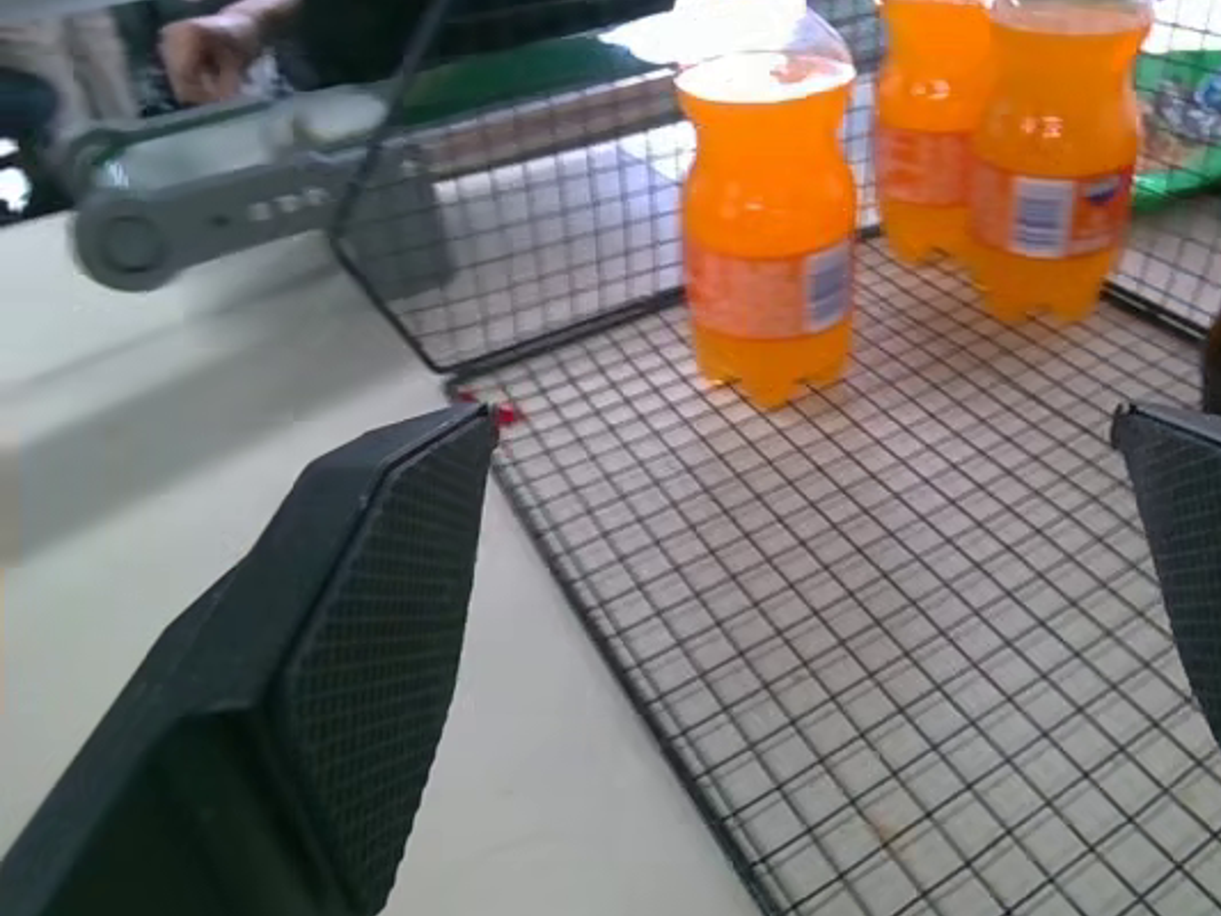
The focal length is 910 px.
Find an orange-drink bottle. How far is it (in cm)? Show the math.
Pixel: (1057, 143)
Endpoints: (991, 88), (1136, 104)
Size in the image = √((1136 - 991)² + (104 - 88)²) = 146 px
Actual size ≈ 5.3 cm
Depth = focal length × actual size / size in the image = 910 × 5.3 / 146 = 33.0 cm
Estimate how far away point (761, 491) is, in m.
0.307
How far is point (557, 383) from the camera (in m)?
0.367
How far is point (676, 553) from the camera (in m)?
0.286
